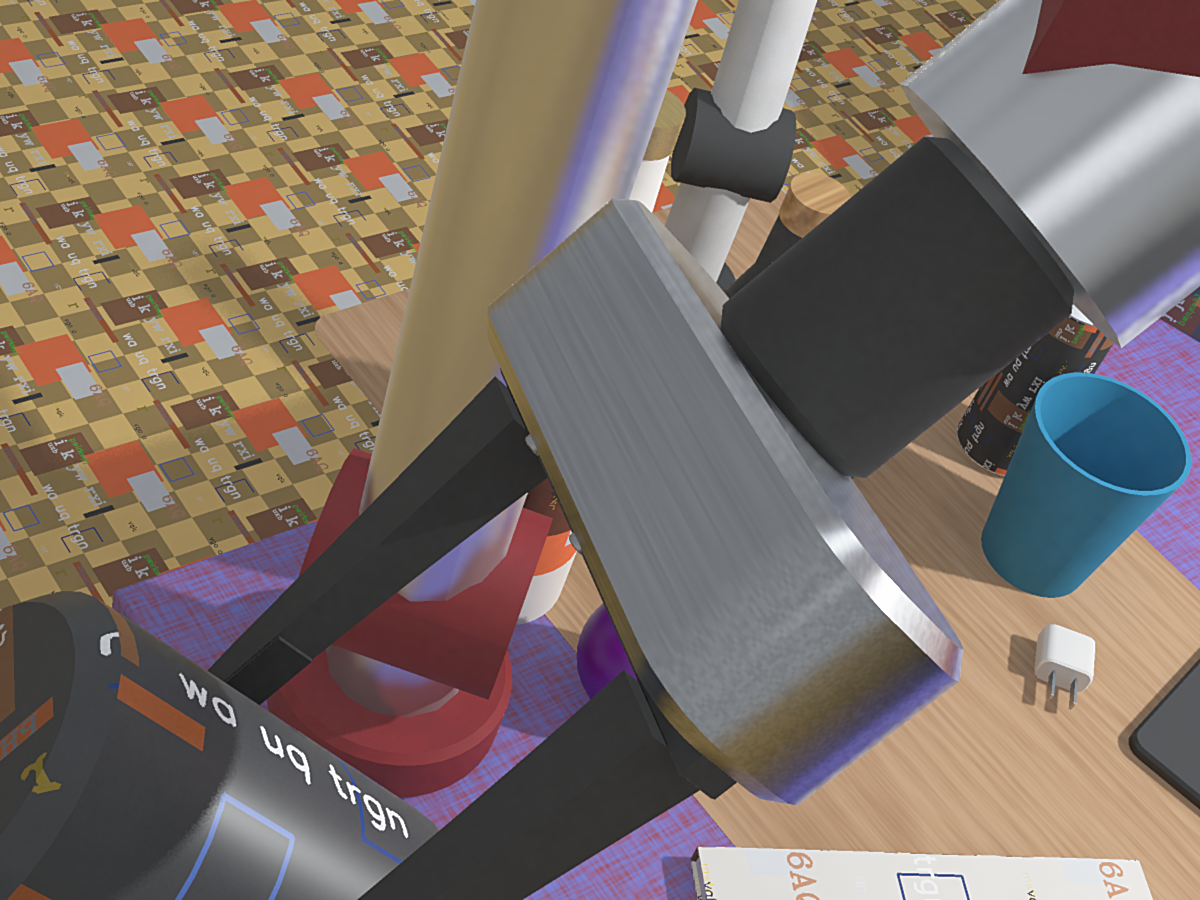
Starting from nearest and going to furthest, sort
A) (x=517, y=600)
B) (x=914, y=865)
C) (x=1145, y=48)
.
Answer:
(x=1145, y=48) < (x=517, y=600) < (x=914, y=865)

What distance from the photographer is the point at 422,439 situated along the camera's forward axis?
27.52 inches

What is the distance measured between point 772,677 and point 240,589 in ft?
2.09

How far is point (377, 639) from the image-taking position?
786 mm

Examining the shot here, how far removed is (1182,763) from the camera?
981mm

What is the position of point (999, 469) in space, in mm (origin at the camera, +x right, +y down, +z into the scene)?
(239, 12, 1104)

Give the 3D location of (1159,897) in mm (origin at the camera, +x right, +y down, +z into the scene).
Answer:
(281, 225, 926)

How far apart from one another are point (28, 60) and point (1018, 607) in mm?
1499

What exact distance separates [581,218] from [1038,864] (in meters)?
0.47

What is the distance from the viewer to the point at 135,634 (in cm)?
36.5

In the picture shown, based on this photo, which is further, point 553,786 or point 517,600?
point 517,600

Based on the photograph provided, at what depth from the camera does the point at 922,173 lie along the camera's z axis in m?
0.34

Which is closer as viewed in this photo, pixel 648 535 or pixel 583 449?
pixel 648 535

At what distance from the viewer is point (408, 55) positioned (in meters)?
2.32

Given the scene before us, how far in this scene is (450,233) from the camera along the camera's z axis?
0.62 m

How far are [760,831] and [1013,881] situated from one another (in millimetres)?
126

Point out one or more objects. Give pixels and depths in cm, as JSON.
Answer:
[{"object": "cup", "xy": [1065, 504], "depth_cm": 99.0}]

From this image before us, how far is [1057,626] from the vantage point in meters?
1.01
